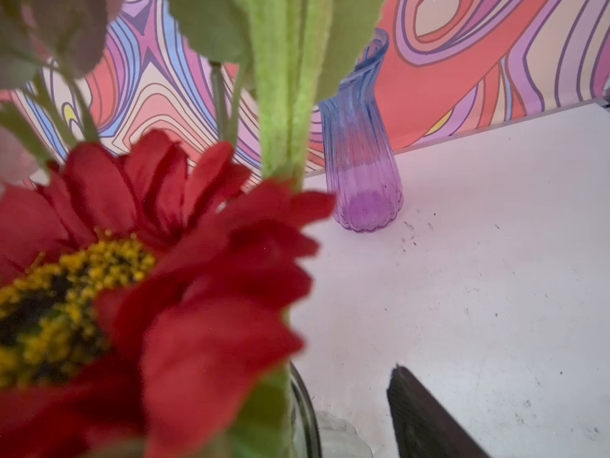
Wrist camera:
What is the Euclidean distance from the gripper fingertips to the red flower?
The gap is 6.0 centimetres.
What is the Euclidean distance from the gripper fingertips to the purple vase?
The gap is 29.9 centimetres.
